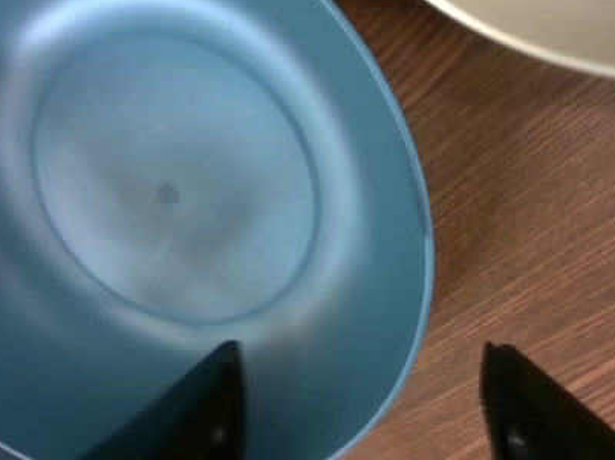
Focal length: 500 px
Q: in the gripper's frame, how should the end effector translate to align with the blue bowl near [52, 182] in inches?
=> left by 4.3 inches, up by 0.1 inches
